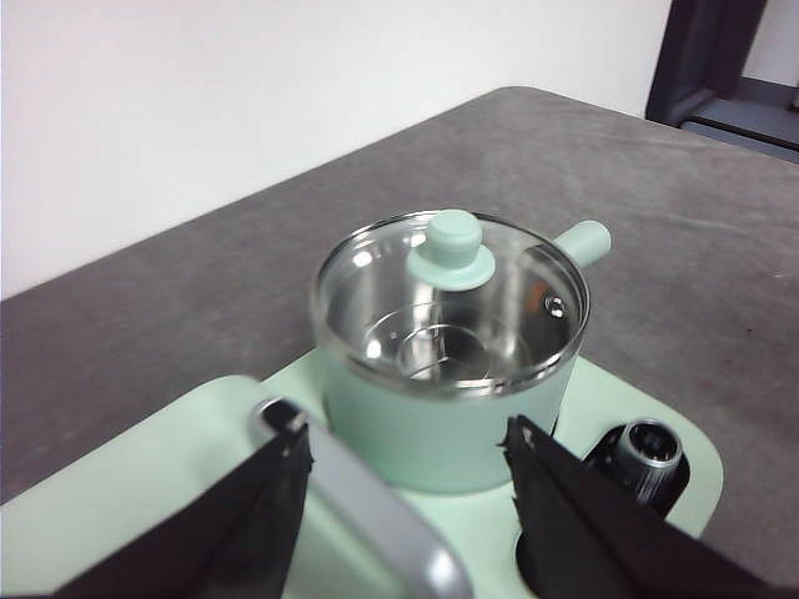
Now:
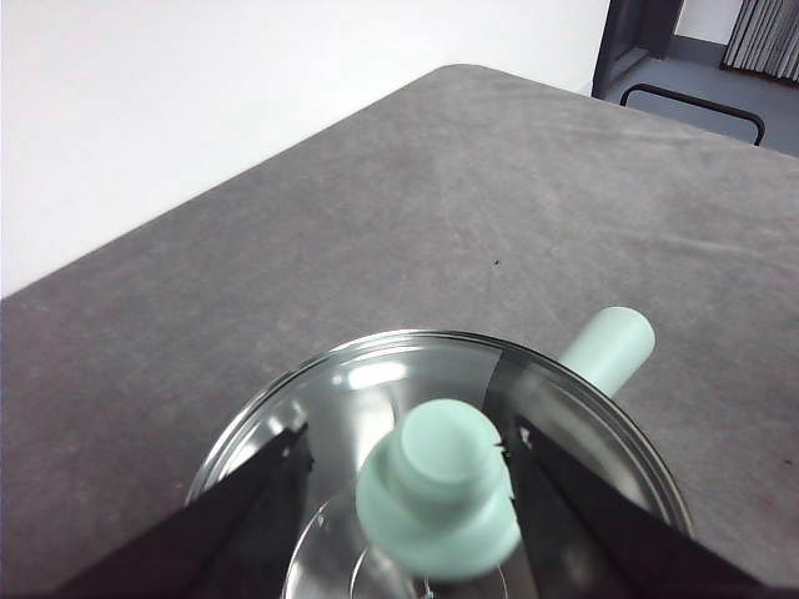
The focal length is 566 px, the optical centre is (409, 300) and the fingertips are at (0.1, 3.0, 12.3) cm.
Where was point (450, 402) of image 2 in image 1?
[460, 210]
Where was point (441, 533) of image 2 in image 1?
[450, 269]
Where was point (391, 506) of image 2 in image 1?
[425, 263]
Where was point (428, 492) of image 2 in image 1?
[444, 243]
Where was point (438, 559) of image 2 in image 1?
[448, 281]
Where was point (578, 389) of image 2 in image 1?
[547, 246]
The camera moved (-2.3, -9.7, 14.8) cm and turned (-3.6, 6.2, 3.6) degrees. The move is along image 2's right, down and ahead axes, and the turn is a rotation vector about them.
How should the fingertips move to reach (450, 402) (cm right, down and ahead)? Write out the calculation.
Same point in image 1: (460, 210)
Lens distortion: small
With the camera's turn undone = (460, 210) rotated by (3.6, -6.2, -3.6) degrees = (392, 172)
Shift in y = 172 - 402 = -230 px
Pixels from centre = 172 - 300 = -128 px
Depth = (focal length * move down - pixels from centre * move ahead) / shift = (566 * (-9.7) - (-128) * 14.8) / (-230) = (-5490.2 - (-1894.4)) / (-230) = -3595.8 / (-230) = 15.6 cm
Right of the camera = (x - centre x) * depth / focal length = (450 - 409) * 15.6 / 566 = 1.1 cm
Down from the camera = (y - centre y) * depth / focal length = (402 - 300) * 15.6 / 566 = 2.8 cm
Offset = (right, down, depth) - fingertips = (1.1, 2.8, 15.6) - (0.1, 3.0, 12.3) = (1.0, -0.2, 3.3) cm
Between the fingers? no
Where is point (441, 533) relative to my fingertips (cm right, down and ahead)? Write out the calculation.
Same point in image 1: (450, 269)
Lens distortion: small
With the camera's turn undone = (450, 269) rotated by (3.6, -6.2, -3.6) degrees = (386, 233)
Shift in y = 233 - 533 = -300 px
Pixels from centre = 233 - 300 = -67 px
Depth = (focal length * move down - pixels from centre * move ahead) / shift = (566 * (-9.7) - (-67) * 14.8) / (-300) = (-5490.2 - (-991.6)) / (-300) = -4498.6 / (-300) = 15.0 cm
Right of the camera = (x - centre x) * depth / focal length = (441 - 409) * 15.0 / 566 = 0.8 cm
Down from the camera = (y - centre y) * depth / focal length = (533 - 300) * 15.0 / 566 = 6.2 cm
Offset = (right, down, depth) - fingertips = (0.8, 6.2, 15.0) - (0.1, 3.0, 12.3) = (0.7, 3.2, 2.7) cm
Between the fingers? no
